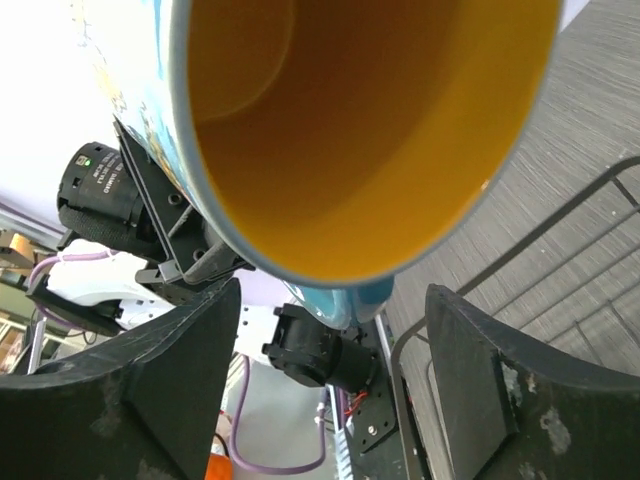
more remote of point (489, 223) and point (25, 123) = Point (25, 123).
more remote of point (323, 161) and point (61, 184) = Point (61, 184).
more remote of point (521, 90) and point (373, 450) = Point (373, 450).
